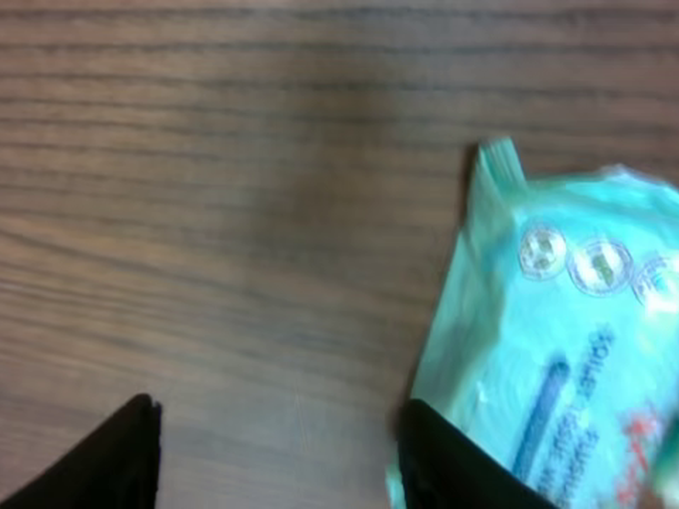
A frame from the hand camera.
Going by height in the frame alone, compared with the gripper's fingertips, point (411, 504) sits lower.
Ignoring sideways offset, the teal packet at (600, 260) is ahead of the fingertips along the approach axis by 4.7cm.
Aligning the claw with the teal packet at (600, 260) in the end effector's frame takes 8.9cm right and 1.4cm up.
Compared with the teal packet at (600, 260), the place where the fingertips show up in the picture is lower.
